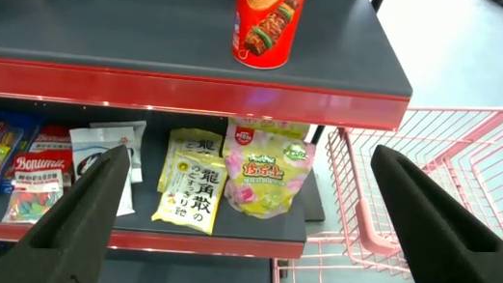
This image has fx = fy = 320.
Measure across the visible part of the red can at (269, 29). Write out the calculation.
Physical span ≈ 5.9 cm
Opposite edges: (235, 26), (294, 32)
Span in the image = sqrt((294 - 235)^2 + (32 - 26)^2) = 59 px
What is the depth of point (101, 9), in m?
0.394
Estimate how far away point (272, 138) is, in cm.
59.1
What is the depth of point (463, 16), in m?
2.564
